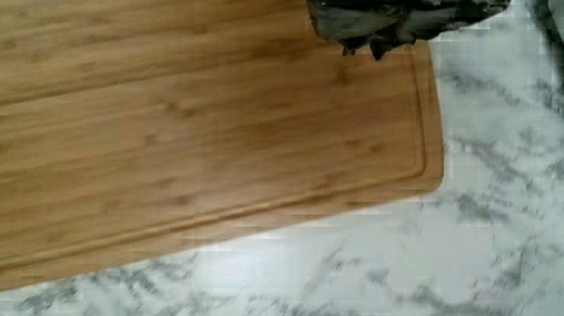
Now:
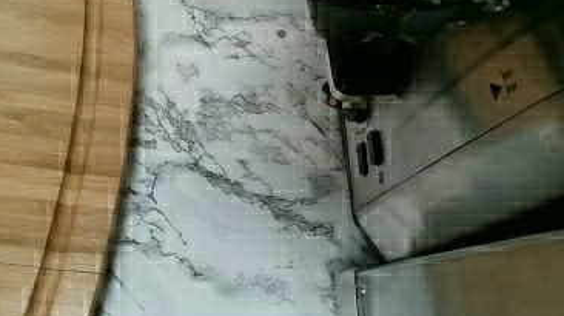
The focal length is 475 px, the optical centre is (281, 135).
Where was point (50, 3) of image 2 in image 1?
out of view
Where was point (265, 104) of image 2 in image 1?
out of view
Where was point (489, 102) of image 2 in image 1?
out of view
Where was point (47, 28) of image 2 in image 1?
out of view
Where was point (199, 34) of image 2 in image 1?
out of view
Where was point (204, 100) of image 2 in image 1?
out of view
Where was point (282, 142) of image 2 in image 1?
out of view
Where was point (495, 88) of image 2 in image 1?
out of view
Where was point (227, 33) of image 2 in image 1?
out of view
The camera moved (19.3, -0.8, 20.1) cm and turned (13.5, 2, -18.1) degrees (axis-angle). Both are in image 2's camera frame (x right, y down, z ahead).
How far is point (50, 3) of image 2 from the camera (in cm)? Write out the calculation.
Match in image 1: out of view, so can't triangulate
Estimated depth ≈ 25.3 cm
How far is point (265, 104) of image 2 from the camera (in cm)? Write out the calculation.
Match in image 1: out of view, so can't triangulate
Estimated depth ≈ 27.9 cm
